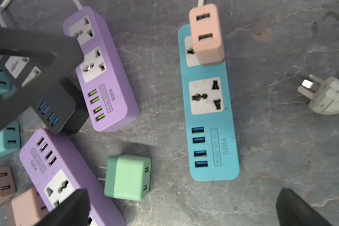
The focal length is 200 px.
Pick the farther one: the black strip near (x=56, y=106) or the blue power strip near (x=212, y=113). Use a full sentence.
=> From the camera's viewpoint, the farther of the black strip near (x=56, y=106) and the blue power strip near (x=212, y=113) is the black strip.
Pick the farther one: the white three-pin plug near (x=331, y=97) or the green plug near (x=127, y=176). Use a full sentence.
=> From the camera's viewpoint, the farther of the white three-pin plug near (x=331, y=97) and the green plug near (x=127, y=176) is the green plug.
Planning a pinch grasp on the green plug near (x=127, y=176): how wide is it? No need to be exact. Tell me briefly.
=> In reality, the green plug near (x=127, y=176) is 5 cm wide.
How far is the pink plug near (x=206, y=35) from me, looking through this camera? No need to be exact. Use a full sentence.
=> In camera coordinates, the pink plug near (x=206, y=35) has a depth of 17 cm.
